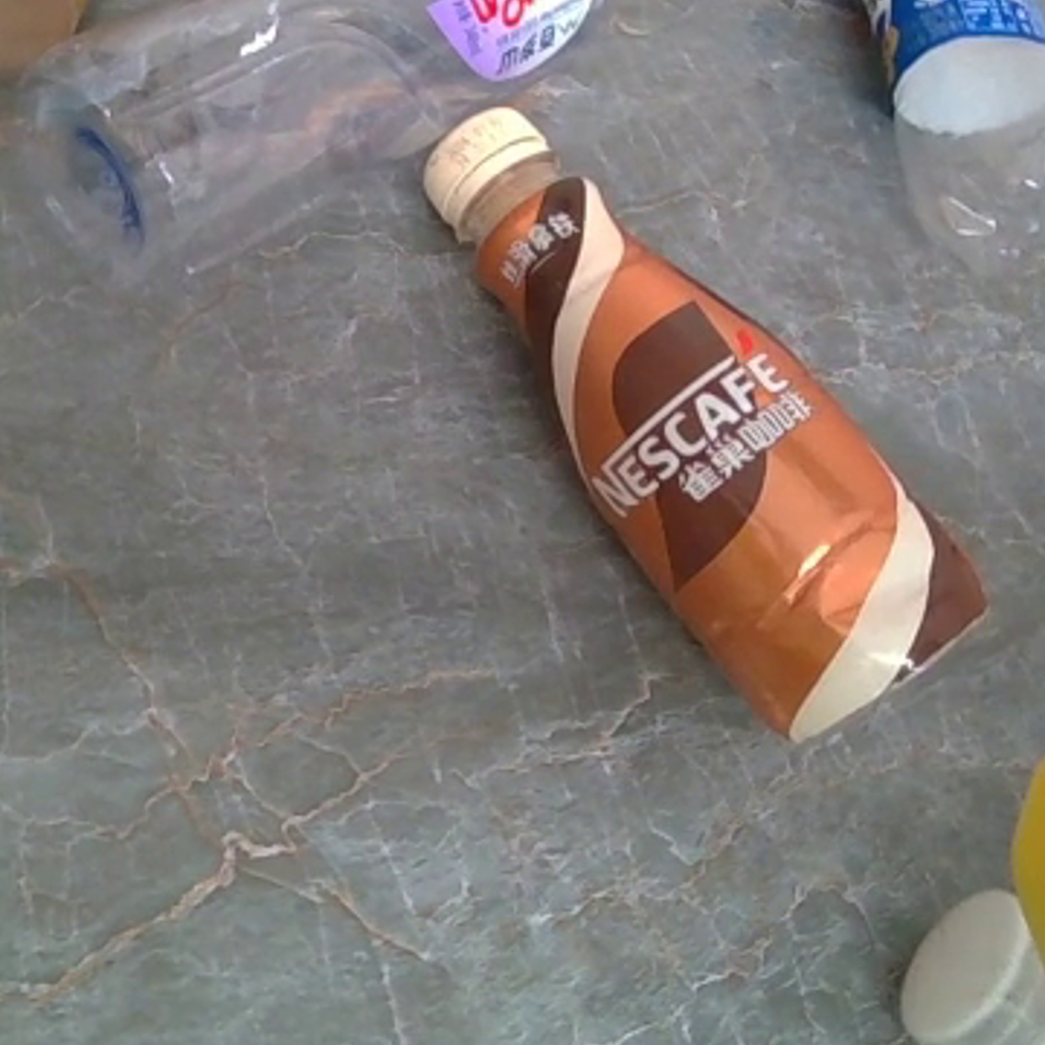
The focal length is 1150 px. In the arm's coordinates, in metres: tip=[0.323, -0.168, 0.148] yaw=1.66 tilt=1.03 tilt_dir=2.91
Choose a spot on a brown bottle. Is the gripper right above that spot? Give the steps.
Brown bottle: pixel (730, 471)
Going straight down, the gripper lands at: (103, 912)
Error right in the picture ≈ 0.112 m
Error up in the picture ≈ 0.087 m
Picture right, in the arm's axes = (cos(yaw), sin(yaw)) = (cos(1.66), sin(1.66)) = (-0.089, 0.996)
Picture up, in the arm's axes = (-sin(yaw), cos(yaw)) = (-0.996, -0.089)
Move = error right × picture right + error up × picture up = 0.112 × (-0.089, 0.996) + 0.087 × (-0.996, -0.089) = (-0.097, 0.104) m
New position = tip + move = (0.323, -0.168) + (-0.097, 0.104) = (0.226, -0.064) m
Length of the move = √((-0.097)² + 0.104²) = 0.142 m
Lined up (within 0.02 m)? 0.142 ≥ 0.02, so no
